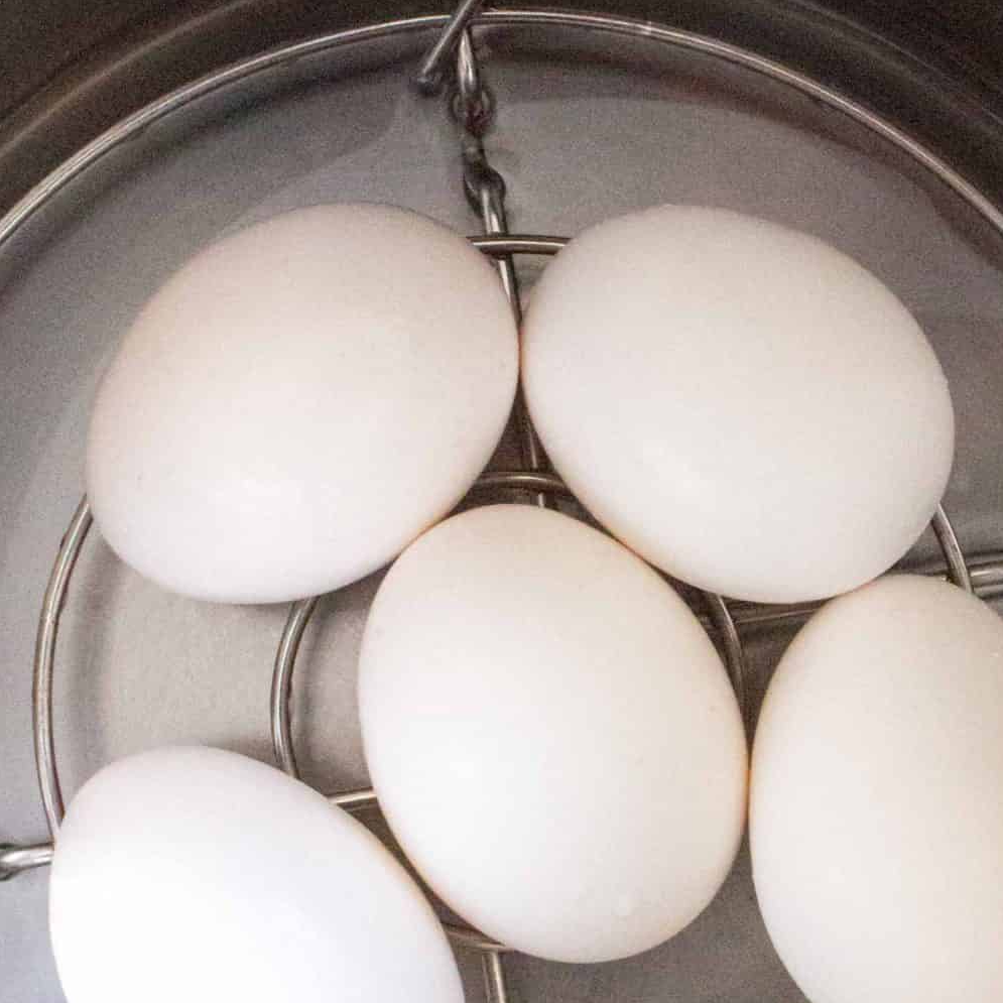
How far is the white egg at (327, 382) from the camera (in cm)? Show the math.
Endpoints: (94, 406), (512, 406)
True span ≈ 4.8 cm
Span in the image = 512 - 94 = 418 px
Focal length ≈ 4100 px
Depth = focal length · true span / span in the image = 4100 · 4.8 / 418 = 47.1 cm
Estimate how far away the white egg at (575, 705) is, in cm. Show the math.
Endpoints: (550, 510), (550, 961)
True span ≈ 5.1 cm
Span in the image = 961 - 510 = 451 px
Depth = focal length · true span / span in the image = 4100 · 5.1 / 451 = 46.4 cm
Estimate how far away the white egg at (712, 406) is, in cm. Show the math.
Endpoints: (528, 406), (954, 406)
True span ≈ 4.9 cm
Span in the image = 954 - 528 = 426 px
Depth = focal length · true span / span in the image = 4100 · 4.9 / 426 = 47.2 cm
